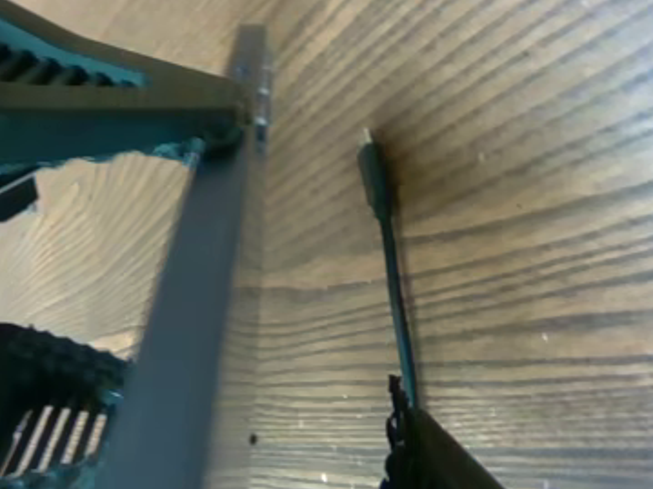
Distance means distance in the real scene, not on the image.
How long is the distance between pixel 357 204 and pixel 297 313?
0.06 meters

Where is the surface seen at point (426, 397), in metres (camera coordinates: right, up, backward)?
(0.033, -0.051, -0.200)

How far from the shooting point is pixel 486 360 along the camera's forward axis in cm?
18.4

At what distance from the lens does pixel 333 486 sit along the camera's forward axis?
9.16 inches

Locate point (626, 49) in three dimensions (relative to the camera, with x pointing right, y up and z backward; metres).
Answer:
(0.077, 0.050, -0.153)

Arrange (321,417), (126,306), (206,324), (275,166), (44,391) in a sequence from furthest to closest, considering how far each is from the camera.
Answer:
(126,306), (275,166), (321,417), (44,391), (206,324)

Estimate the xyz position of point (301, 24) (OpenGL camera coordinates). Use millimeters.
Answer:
(-11, 94, -248)

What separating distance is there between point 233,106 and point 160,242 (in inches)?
10.27

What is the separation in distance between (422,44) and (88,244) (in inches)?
12.22

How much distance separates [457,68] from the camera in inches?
7.52

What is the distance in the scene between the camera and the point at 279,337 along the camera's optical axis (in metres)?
0.26

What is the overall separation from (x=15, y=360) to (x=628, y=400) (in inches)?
6.19

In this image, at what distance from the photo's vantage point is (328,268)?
0.771ft

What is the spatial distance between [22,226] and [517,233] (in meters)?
0.51

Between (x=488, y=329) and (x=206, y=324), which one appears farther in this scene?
(x=488, y=329)

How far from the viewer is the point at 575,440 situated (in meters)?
0.17

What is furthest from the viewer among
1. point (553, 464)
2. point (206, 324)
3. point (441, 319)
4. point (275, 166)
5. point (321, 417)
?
point (275, 166)

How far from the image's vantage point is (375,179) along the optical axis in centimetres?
21.0

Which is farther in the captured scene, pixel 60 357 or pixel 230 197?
pixel 60 357

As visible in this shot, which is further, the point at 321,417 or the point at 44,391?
the point at 321,417

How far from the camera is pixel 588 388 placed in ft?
0.53

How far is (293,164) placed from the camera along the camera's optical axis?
250mm

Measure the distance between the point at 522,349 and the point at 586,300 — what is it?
24 mm
